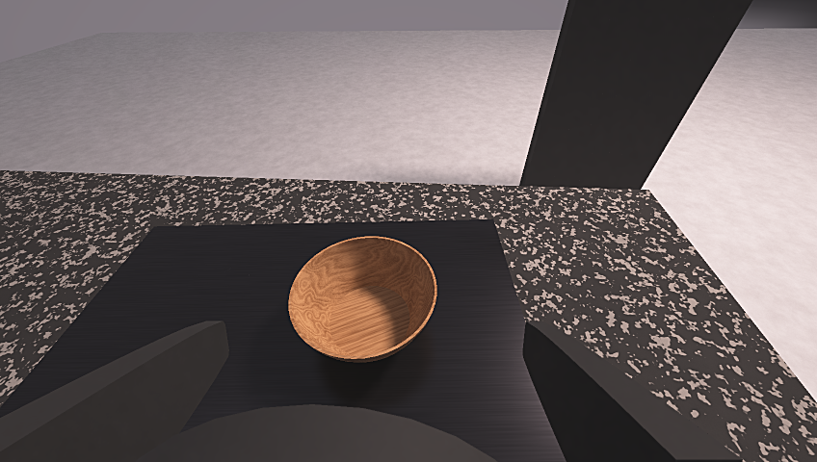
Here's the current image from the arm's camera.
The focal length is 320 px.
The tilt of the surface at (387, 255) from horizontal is 68 deg.
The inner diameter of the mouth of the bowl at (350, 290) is 4.3 inches.
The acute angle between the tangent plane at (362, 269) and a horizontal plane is 62 deg.
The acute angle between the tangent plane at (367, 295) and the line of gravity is 90 deg.
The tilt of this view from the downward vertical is 47 deg.
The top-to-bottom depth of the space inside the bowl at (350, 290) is 1.8 inches.
